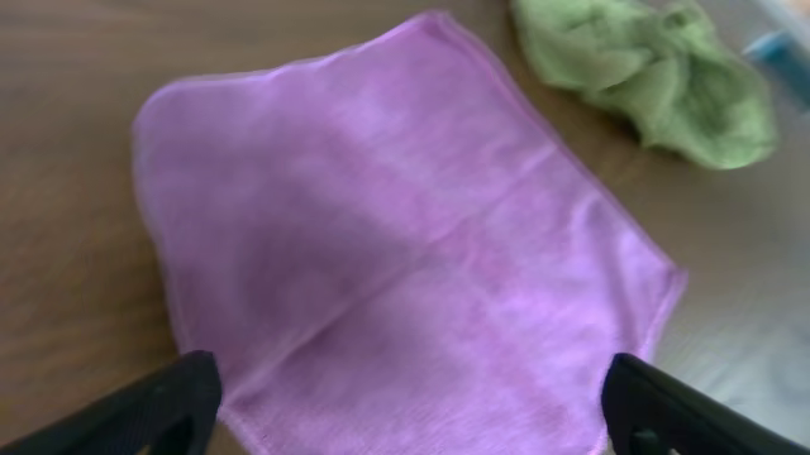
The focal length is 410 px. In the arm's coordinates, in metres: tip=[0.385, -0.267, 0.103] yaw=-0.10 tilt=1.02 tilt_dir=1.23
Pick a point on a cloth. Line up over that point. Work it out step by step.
Cloth: at (418, 278)
Where the gripper would land: (313, 415)
Offset right in the image ≈ 0.049 m
Offset up in the image ≈ 0.073 m
Image right, in the arm's axes = (cos(yaw), sin(yaw)) = (cos(-0.10), sin(-0.10)) = (0.995, -0.100)
Image up, in the arm's axes = (-sin(yaw), cos(yaw)) = (0.100, 0.995)
Move = offset right * image right + offset up * image up = 0.049 * (0.995, -0.100) + 0.073 * (0.100, 0.995) = (0.056, 0.068) m
Target = tip + move = (0.385, -0.267) + (0.056, 0.068) = (0.441, -0.199) m
Length of the move = sqrt(0.056^2 + 0.068^2) = 0.088 m
Already lined up (within 0.02 m)? 0.088 >= 0.02, so no
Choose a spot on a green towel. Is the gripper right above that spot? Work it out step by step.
Green towel: at (639, 56)
Where the gripper would land: (313, 415)
Offset right in the image ≈ 0.245 m
Offset up in the image ≈ 0.302 m
Image right, in the arm's axes = (cos(yaw), sin(yaw)) = (cos(-0.10), sin(-0.10)) = (0.995, -0.100)
Image up, in the arm's axes = (-sin(yaw), cos(yaw)) = (0.100, 0.995)
Move = offset right * image right + offset up * image up = 0.245 * (0.995, -0.100) + 0.302 * (0.100, 0.995) = (0.274, 0.276) m
Target = tip + move = (0.385, -0.267) + (0.274, 0.276) = (0.659, 0.009) m
Length of the move = sqrt(0.274^2 + 0.276^2) = 0.389 m
Lined up (within 0.02 m)? 0.389 >= 0.02, so no
